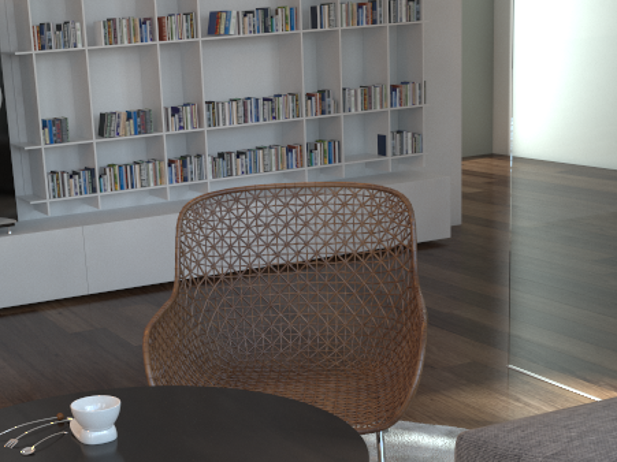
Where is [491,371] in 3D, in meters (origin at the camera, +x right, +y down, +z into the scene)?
(0.60, 0.47, 4.06)

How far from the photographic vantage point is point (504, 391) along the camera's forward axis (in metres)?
3.84

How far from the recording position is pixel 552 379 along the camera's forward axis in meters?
3.91

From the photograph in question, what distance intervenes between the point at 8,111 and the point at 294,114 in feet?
4.43

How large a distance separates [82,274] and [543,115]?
2.30 meters

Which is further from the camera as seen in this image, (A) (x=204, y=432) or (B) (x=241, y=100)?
(B) (x=241, y=100)

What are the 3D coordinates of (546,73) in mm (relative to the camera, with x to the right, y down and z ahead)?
(704, -464, 3786)

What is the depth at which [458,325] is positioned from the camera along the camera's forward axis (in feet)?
15.2

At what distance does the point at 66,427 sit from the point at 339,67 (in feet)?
12.8

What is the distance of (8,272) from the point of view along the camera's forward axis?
512cm

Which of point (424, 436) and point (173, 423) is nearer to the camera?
point (173, 423)

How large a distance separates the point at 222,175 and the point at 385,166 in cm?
91

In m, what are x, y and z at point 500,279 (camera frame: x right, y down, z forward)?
(0.82, 0.22, 5.36)

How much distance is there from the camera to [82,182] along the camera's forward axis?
538 centimetres

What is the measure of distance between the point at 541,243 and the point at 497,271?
1.64m

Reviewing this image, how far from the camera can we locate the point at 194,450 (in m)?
2.09

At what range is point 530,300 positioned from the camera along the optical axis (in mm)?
3962

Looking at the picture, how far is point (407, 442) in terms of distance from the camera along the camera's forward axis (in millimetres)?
3381

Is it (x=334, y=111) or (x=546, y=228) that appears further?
(x=334, y=111)

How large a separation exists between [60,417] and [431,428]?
1501 millimetres

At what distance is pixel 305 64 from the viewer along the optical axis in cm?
608

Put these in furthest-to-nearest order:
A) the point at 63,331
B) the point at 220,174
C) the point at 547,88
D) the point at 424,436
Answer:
the point at 220,174 > the point at 63,331 > the point at 547,88 > the point at 424,436

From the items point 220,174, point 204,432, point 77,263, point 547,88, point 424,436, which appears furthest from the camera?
point 220,174
